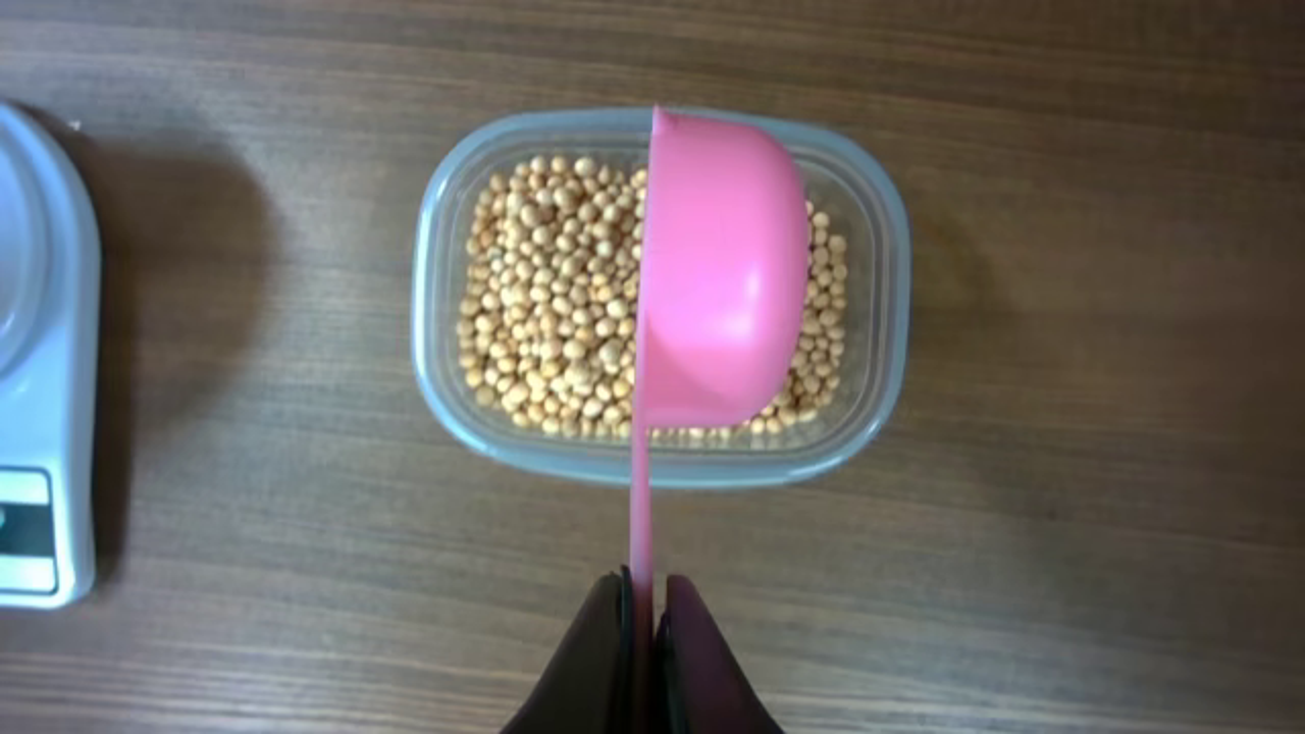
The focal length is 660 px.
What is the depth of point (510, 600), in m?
0.287
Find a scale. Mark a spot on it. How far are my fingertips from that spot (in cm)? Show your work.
Where the fingertips would meet: pixel (644, 608), depth ~ 9.5 cm
Scale: pixel (47, 217), depth ~ 26.6 cm
Ahead = object depth - fingertip depth = 26.6 - 9.5 = 17.1 cm
Right of the fingertips ~ -24.2 cm
Down from the fingertips ~ -9.5 cm
Total distance = sqrt(ahead**2 + right**2 + down**2) = sqrt(17.1**2 + (-24.2)**2 + (-9.5)**2) = 31.1 cm
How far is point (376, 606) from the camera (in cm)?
28.8
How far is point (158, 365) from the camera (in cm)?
29.0
